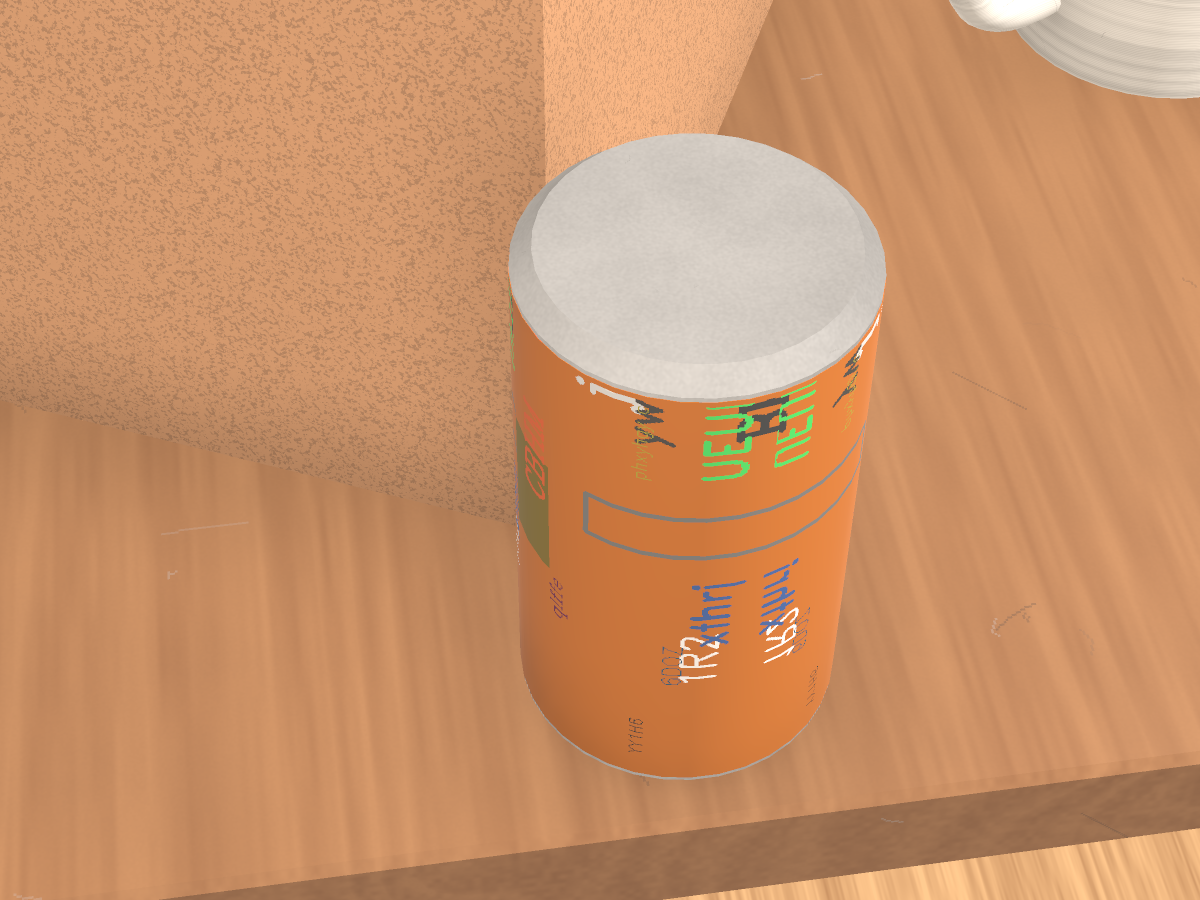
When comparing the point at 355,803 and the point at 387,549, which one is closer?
the point at 355,803

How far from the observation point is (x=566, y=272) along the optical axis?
15.41 inches

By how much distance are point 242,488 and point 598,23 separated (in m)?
0.143

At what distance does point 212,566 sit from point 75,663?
0.122 feet

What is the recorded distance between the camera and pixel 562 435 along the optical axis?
1.309 feet

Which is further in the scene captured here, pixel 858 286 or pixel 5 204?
pixel 5 204

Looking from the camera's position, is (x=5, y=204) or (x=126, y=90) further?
(x=5, y=204)

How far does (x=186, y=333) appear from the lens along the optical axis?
1.632 feet

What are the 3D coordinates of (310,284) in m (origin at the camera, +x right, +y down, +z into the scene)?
(-0.060, -0.034, 0.473)

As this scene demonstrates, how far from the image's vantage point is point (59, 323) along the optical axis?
508 mm

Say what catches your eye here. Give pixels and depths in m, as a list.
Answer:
- can [687,445]: 0.387 m

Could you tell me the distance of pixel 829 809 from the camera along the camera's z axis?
46.5 cm

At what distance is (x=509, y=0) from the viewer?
0.402 meters

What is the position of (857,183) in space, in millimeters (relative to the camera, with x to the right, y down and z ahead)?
(66, -69, 588)

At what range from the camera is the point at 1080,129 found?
1.978 feet

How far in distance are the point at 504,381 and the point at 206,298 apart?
0.220 feet

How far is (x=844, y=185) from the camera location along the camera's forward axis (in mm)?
588

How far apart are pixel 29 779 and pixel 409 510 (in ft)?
0.338
